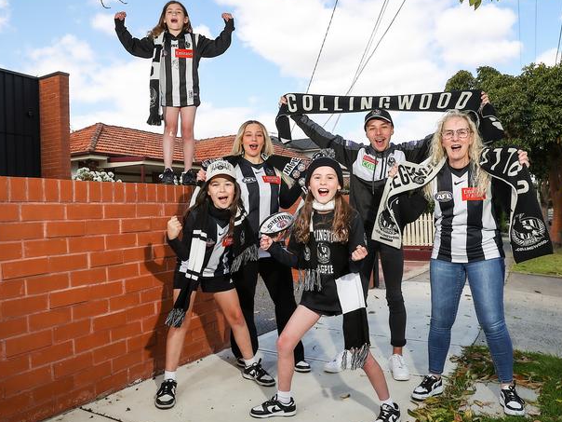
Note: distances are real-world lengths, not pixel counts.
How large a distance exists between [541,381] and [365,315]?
194 cm

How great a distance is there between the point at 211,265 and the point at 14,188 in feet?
4.56

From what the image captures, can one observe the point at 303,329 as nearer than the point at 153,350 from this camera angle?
Yes

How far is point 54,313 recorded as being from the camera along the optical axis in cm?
307

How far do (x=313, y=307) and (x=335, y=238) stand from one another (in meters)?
0.48

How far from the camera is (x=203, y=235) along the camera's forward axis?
10.9ft

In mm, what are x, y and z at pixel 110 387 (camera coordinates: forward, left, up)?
(3511, 1281, -1319)

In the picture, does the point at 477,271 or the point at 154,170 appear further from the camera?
the point at 154,170

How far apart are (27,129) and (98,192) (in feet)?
33.0

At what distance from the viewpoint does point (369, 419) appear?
3.14m

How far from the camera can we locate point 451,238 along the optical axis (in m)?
3.27

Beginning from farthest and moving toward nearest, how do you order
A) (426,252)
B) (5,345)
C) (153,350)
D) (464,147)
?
(426,252)
(153,350)
(464,147)
(5,345)

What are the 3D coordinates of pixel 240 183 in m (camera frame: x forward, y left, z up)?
(3.78, 0.33, 0.22)

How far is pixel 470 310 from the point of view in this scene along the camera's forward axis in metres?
6.56

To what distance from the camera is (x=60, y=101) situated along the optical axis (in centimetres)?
1235

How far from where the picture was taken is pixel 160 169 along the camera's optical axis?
52.3ft

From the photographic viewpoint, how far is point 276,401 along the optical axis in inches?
126

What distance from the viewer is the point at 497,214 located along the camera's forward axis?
3.35 metres

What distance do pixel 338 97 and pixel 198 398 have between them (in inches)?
116

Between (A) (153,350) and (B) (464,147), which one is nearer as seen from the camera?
(B) (464,147)

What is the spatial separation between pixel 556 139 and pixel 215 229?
1584 cm

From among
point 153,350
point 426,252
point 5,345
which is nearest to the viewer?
point 5,345

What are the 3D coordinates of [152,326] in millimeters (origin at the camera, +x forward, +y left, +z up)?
(3849, 1058, -948)
